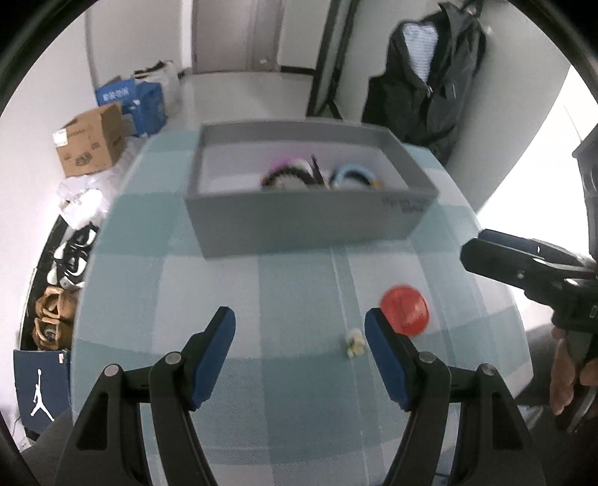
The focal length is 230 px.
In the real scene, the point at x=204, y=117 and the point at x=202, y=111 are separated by 4.0 inches, point to point.
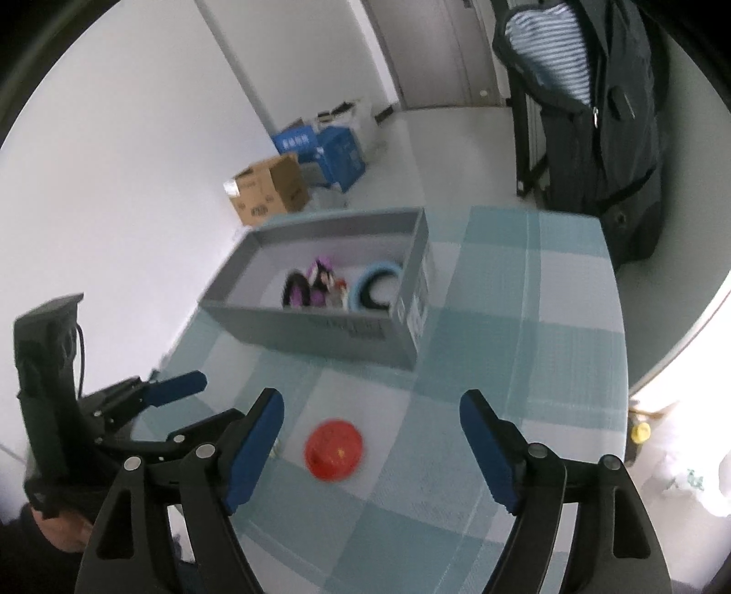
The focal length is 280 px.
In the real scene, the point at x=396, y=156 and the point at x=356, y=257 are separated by 54.6 inches, point to point.
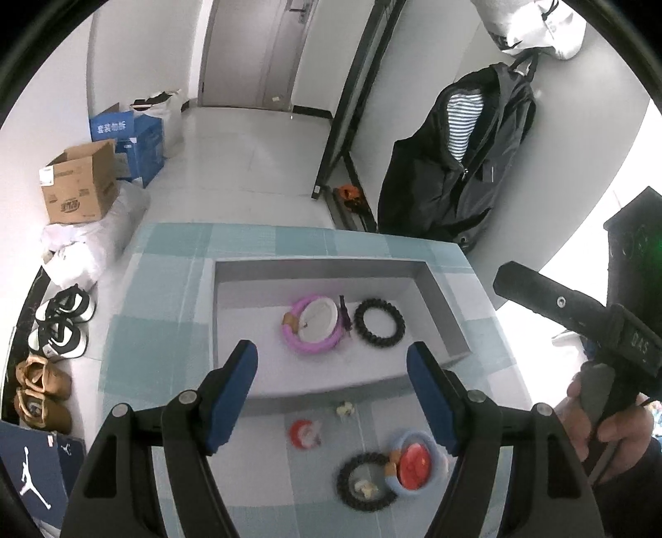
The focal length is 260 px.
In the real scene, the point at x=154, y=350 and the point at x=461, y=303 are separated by 13.1 inches, point to point.
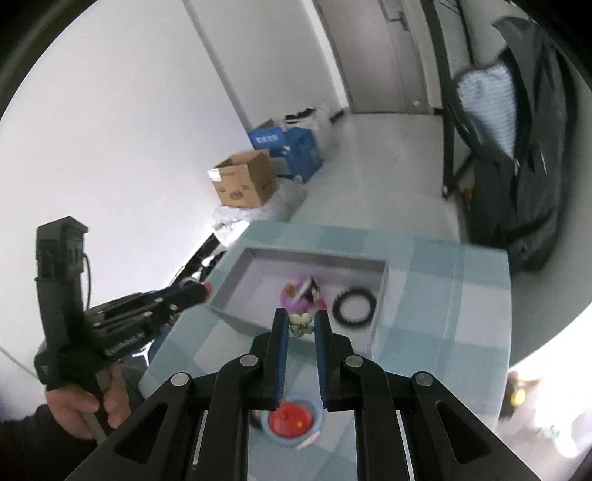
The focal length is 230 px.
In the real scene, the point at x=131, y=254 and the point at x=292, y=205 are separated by 32.3 inches, point to point.
